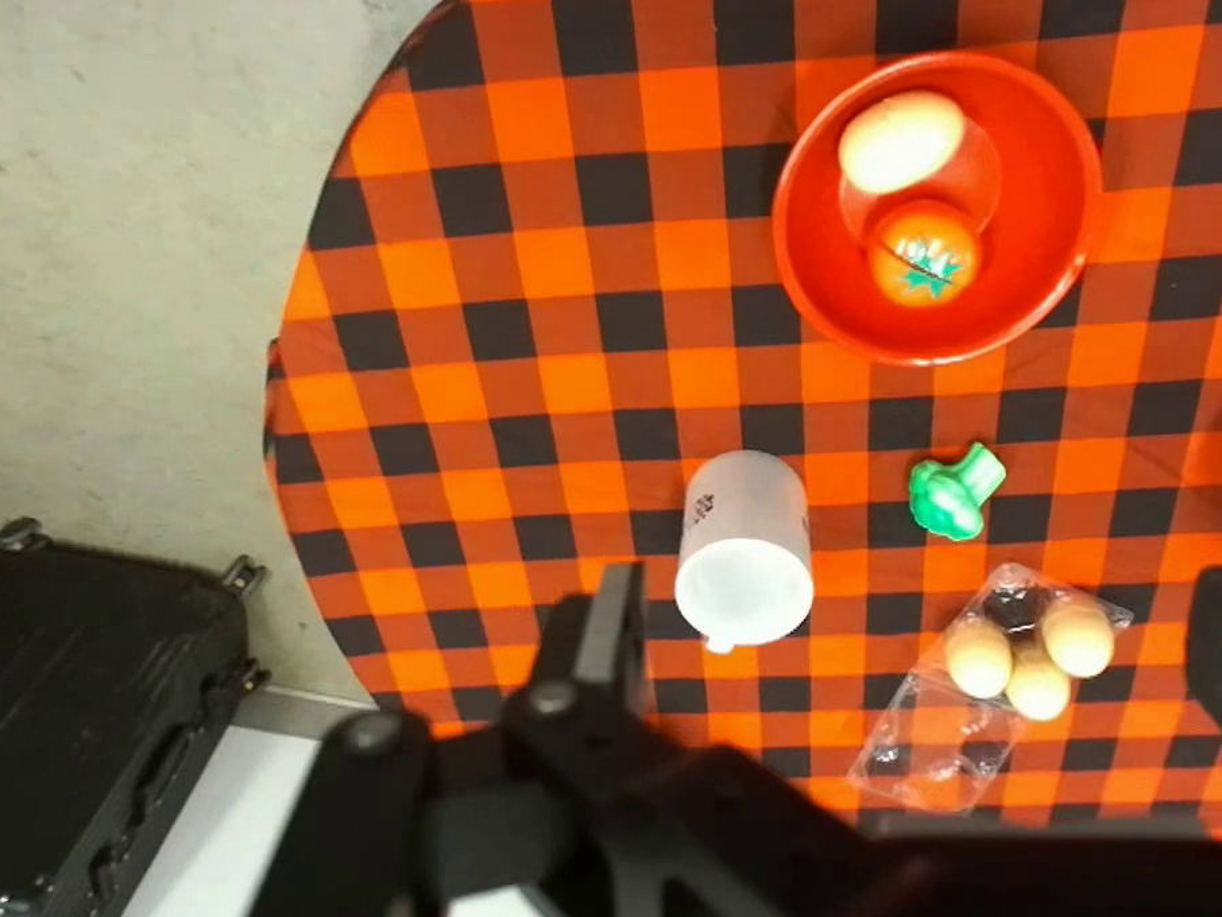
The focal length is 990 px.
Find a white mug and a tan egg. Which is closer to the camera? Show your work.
White mug: at (746, 588), depth ≈ 58.4 cm
Tan egg: at (974, 649), depth ≈ 68.6 cm
Compare the depths: 58.4 < 68.6
Closer: white mug
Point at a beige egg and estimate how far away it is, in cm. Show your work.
Location: (903, 136)
Edge pixels: (842, 169), (961, 110)
Size in the image = √((961 - 842)² + (169 - 110)²) = 133 px
Physical size ≈ 6.4 cm
Distance = focal length · physical size / size in the image = 990 · 6.4 / 133 = 47.6 cm
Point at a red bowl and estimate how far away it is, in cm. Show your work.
Location: (1023, 177)
Edge pixels: (897, 363), (970, 53)
Size in the image = √((970 - 897)² + (363 - 53)²) = 318 px
Physical size ≈ 16.3 cm
Distance = focal length · physical size / size in the image = 990 · 16.3 / 318 = 50.7 cm
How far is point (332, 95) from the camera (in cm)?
123.2
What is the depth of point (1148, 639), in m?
0.724
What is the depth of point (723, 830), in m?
0.088
